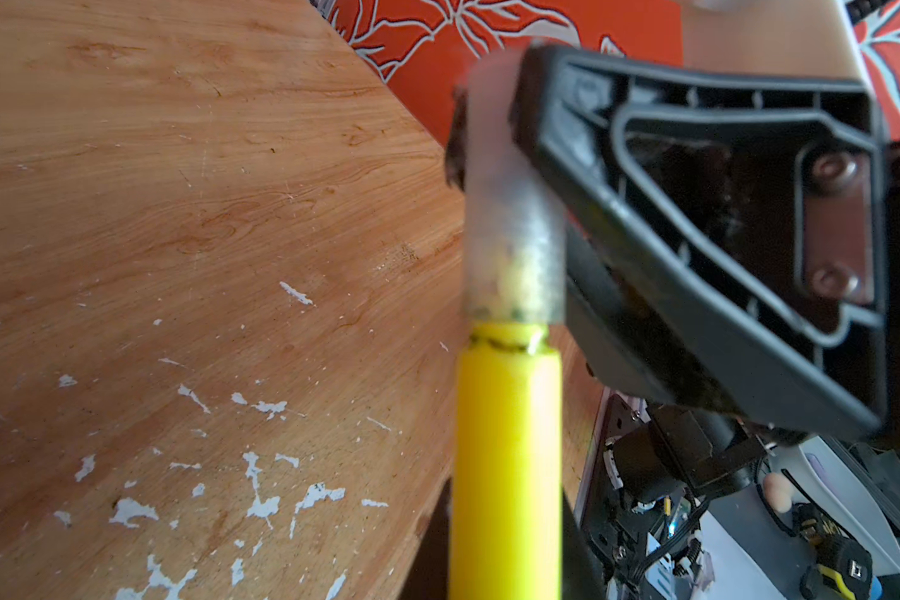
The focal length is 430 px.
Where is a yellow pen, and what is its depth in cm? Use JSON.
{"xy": [504, 528], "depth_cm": 5.3}
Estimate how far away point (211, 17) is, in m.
0.485
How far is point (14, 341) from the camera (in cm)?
21.5
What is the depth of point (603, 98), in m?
0.062
